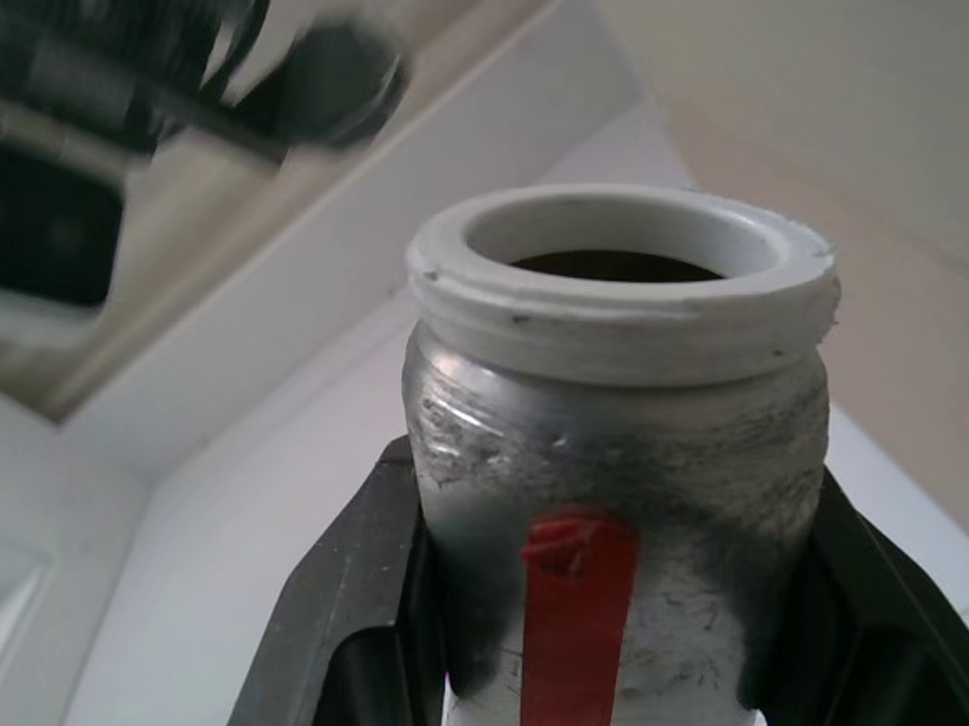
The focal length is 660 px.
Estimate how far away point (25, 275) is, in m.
0.155
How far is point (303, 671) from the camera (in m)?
0.057
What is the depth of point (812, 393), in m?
0.060
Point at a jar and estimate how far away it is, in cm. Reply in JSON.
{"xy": [613, 504], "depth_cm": 5.7}
